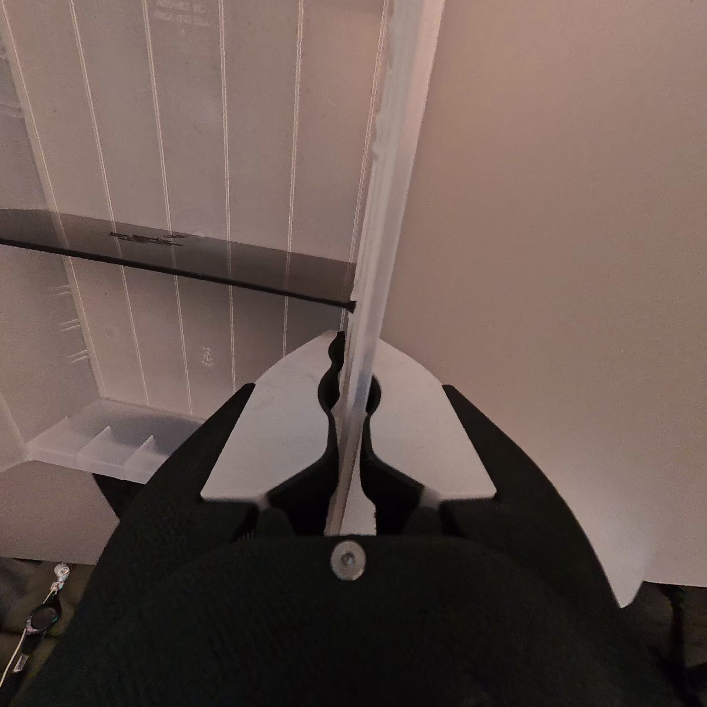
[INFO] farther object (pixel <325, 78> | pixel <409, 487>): pixel <325, 78>
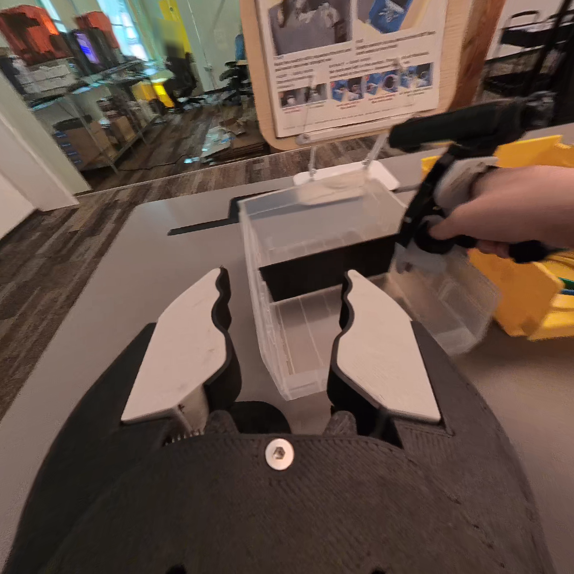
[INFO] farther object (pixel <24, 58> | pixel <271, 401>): pixel <24, 58>
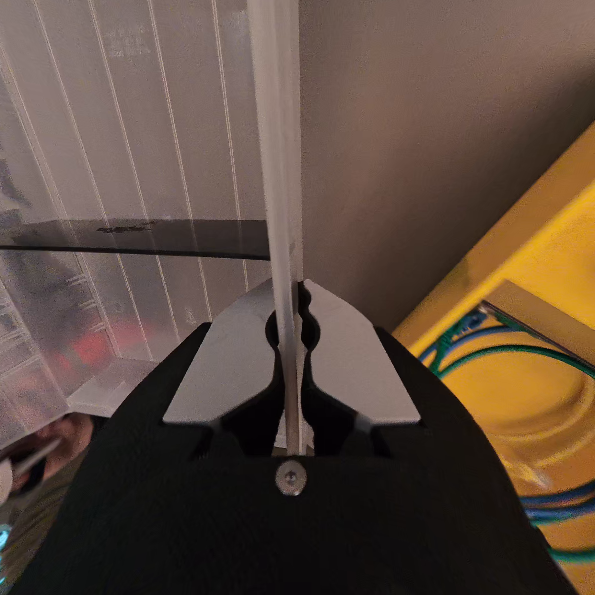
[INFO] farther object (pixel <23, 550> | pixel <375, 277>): pixel <23, 550>
